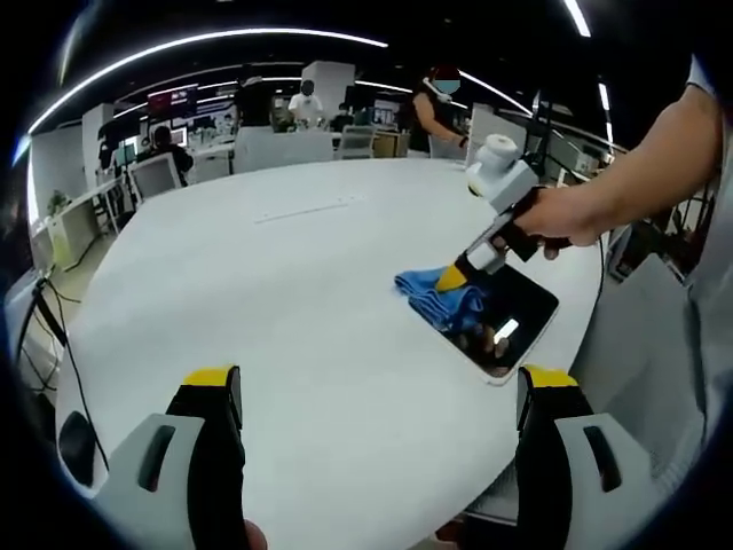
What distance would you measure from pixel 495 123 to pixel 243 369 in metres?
1.64

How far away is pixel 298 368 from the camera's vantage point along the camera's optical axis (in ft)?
0.76

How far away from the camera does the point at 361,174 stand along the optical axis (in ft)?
3.24

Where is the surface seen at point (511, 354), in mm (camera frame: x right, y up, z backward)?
(166, -104, -253)

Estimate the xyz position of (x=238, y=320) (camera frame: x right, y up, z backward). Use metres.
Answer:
(-0.180, -0.065, -0.278)

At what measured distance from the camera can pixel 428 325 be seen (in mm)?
297

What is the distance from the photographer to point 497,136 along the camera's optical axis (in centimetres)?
20.9

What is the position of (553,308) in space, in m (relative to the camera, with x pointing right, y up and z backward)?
(0.296, -0.064, -0.324)

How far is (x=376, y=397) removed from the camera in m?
0.21

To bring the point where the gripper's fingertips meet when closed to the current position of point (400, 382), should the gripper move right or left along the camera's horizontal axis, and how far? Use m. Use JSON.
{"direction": "right", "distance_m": 0.027}

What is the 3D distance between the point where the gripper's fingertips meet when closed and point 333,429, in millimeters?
114

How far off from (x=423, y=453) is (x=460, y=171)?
4.714 ft

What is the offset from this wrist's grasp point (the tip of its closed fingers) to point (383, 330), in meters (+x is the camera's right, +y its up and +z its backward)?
(0.011, -0.022, -0.163)

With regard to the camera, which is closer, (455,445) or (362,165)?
(455,445)

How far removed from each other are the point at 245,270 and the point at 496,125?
1546mm

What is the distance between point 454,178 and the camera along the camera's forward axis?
1.11 m

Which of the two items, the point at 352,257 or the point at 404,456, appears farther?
the point at 352,257

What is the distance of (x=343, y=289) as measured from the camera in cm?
34.8

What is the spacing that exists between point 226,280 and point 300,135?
106.4 centimetres

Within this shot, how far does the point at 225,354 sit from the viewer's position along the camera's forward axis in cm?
23.1

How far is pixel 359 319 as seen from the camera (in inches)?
11.87

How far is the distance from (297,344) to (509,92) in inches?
239.71

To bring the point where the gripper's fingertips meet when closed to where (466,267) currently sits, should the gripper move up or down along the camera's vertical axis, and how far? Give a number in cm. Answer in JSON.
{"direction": "up", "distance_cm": 5.4}

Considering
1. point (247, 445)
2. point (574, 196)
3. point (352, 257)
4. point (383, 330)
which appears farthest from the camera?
point (352, 257)

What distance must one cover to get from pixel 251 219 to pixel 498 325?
582 mm

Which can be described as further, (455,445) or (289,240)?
(289,240)

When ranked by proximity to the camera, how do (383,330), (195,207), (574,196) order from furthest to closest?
(195,207) → (383,330) → (574,196)
